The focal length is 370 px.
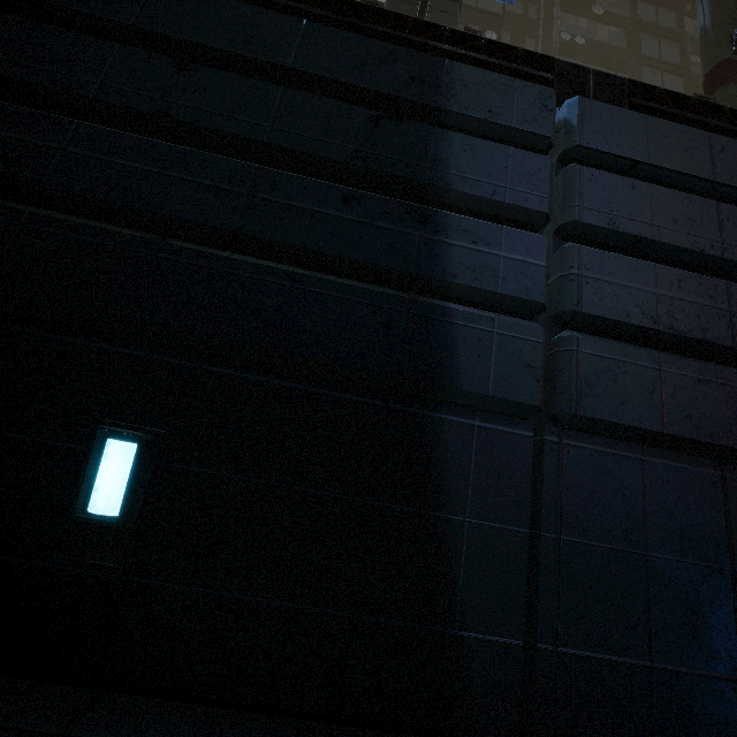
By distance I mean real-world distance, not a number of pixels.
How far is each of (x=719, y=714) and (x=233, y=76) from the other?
651 centimetres

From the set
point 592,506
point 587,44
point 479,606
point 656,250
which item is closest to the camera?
point 479,606

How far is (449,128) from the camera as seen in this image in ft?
12.3

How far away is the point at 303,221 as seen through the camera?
3.11 m

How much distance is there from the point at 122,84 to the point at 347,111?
1984 millimetres

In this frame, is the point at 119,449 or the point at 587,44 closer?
the point at 119,449

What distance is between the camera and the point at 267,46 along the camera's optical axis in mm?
3588

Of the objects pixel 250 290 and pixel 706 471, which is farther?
pixel 706 471

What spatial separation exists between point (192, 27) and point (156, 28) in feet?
1.09

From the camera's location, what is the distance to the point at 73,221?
9.34 feet

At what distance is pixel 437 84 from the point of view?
3.74 metres

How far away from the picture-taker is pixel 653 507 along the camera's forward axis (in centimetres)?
304

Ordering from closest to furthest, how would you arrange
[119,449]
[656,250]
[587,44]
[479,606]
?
1. [119,449]
2. [479,606]
3. [656,250]
4. [587,44]

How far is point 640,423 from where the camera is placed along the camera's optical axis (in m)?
2.99

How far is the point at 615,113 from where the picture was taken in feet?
13.0

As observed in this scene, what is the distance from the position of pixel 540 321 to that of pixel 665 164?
2.23m

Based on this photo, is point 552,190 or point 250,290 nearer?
point 250,290

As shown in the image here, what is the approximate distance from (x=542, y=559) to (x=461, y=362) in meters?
1.62

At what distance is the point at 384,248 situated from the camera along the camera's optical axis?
3.13 metres

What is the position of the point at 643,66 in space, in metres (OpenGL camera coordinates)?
(16.37, 18.02, -21.97)

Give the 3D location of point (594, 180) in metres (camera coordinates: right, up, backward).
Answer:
(2.24, 1.87, -3.65)

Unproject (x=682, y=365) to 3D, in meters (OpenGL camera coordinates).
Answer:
(2.72, 0.02, -3.19)

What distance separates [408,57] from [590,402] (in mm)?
3834
